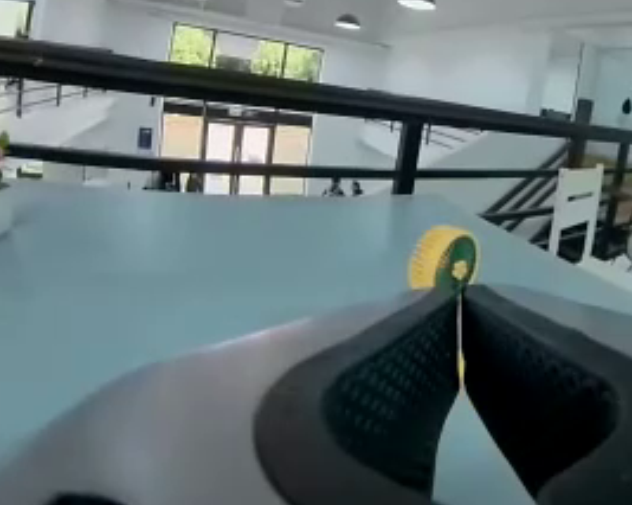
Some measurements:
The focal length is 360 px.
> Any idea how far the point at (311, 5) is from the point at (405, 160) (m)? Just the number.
6.26
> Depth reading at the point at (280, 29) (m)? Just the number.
6.02
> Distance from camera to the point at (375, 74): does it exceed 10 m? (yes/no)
no
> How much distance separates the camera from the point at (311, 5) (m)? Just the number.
5.72
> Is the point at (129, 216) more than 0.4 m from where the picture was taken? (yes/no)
yes
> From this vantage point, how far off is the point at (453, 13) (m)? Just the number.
4.66
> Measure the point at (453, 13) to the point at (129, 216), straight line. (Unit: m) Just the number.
6.01
